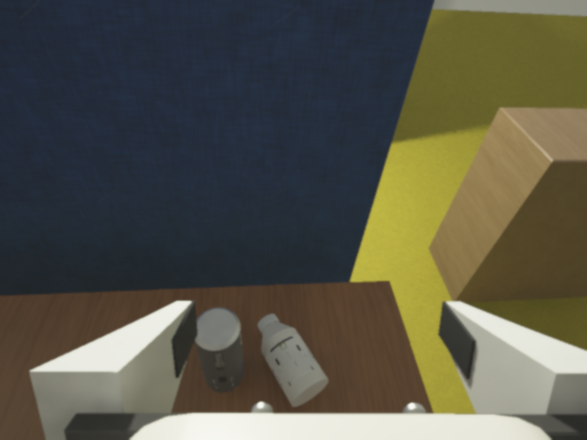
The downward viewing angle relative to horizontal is 45°.
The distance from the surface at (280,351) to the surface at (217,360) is 97 millimeters.
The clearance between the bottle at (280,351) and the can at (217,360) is 28 millimeters.
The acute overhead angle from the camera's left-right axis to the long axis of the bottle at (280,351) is 58°.
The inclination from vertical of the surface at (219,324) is 90°.
